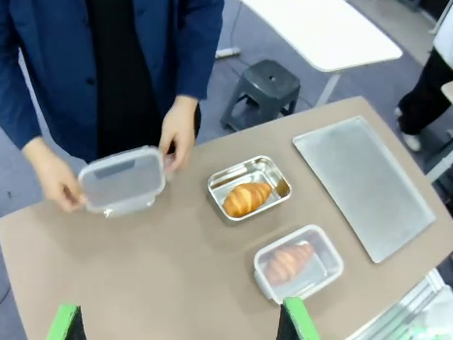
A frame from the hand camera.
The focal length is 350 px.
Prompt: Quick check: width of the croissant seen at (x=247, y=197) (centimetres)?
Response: About 6.5 centimetres.

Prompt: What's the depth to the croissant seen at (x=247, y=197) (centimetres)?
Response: About 79.0 centimetres.

